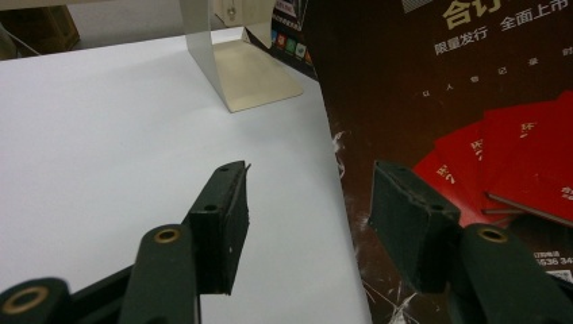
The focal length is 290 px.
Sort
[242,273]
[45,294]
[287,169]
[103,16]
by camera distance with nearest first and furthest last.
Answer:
[45,294], [242,273], [287,169], [103,16]

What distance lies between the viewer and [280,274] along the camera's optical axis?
176 millimetres

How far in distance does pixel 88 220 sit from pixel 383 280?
19.2cm

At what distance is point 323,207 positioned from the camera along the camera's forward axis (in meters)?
0.214

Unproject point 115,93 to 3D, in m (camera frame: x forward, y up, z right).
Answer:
(0.285, 0.067, -0.167)

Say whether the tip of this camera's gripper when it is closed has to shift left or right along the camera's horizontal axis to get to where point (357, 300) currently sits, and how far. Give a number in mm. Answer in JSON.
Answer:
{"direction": "right", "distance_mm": 32}

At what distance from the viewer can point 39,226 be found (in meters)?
0.186

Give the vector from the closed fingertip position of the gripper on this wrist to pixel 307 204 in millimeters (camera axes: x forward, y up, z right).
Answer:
(101, -23, 6)

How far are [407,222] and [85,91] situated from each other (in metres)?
0.319

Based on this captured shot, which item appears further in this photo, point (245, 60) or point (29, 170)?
point (245, 60)

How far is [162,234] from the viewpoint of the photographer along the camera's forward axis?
69 millimetres

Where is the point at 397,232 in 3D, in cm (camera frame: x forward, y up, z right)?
(8.4, -2.0, 3.2)

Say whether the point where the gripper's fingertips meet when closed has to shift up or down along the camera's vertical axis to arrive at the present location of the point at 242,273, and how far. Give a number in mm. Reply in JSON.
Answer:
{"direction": "down", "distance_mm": 59}

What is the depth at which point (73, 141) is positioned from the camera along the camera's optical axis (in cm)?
23.8

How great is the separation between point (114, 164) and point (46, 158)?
5.1 cm

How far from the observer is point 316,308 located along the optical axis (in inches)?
6.50

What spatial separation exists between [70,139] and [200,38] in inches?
5.76

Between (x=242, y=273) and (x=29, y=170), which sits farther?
(x=29, y=170)

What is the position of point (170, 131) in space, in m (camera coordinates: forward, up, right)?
(0.255, 0.027, -0.101)

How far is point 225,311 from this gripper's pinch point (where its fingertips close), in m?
0.099

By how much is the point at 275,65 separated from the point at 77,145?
214 mm

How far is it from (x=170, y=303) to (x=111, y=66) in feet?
1.116

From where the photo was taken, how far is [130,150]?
236mm

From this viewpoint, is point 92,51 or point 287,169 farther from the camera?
point 92,51

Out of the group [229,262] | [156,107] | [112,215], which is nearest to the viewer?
[229,262]

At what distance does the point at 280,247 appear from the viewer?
0.617 ft

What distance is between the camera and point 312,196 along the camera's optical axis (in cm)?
22.0
